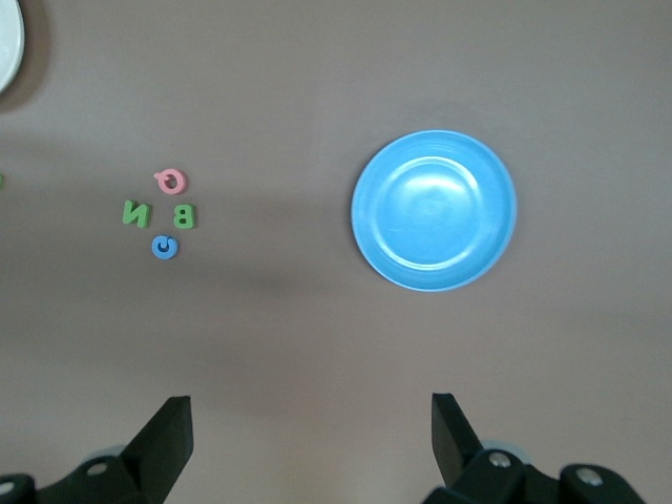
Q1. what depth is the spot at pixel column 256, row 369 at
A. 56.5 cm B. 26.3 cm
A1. A

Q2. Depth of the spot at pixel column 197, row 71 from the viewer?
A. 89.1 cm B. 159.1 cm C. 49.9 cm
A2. C

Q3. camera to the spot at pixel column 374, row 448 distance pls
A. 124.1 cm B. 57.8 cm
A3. B

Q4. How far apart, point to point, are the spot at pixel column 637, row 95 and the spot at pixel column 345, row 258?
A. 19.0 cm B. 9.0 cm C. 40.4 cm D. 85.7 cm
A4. C

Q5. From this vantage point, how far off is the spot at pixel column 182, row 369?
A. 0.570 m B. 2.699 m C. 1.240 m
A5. A

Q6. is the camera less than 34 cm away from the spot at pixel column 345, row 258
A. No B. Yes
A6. A

